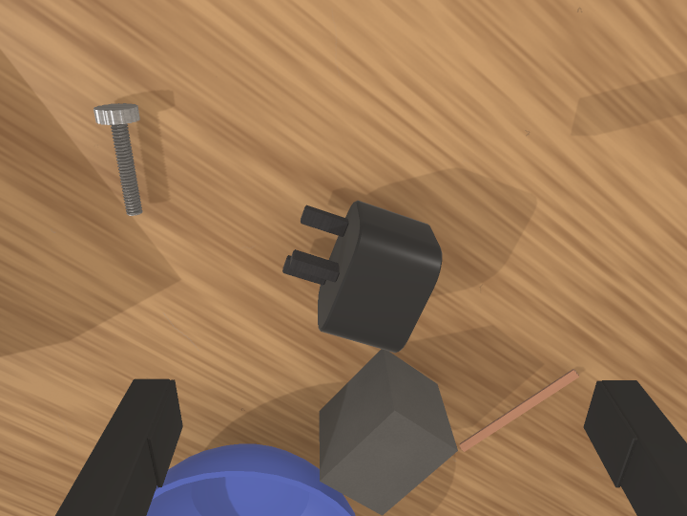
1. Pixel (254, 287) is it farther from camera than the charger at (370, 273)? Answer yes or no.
yes
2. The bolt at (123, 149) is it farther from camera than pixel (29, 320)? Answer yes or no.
no
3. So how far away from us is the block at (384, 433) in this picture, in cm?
21.1 centimetres
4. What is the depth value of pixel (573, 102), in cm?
20.0 centimetres
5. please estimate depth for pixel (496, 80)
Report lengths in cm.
19.5 centimetres
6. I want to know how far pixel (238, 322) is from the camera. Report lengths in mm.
235 millimetres
